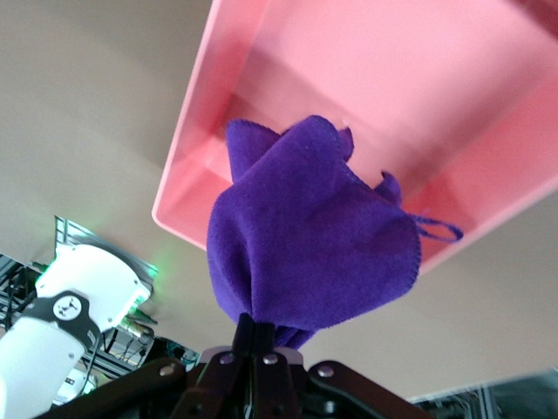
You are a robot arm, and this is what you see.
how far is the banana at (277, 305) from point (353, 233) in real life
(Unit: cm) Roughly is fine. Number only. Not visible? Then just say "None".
None
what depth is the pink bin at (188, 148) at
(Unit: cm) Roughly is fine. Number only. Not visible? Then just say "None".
31
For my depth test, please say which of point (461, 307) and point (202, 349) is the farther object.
point (202, 349)
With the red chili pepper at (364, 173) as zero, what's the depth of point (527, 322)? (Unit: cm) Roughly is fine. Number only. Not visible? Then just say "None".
None
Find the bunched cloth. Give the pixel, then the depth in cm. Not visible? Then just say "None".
(306, 236), 15 cm
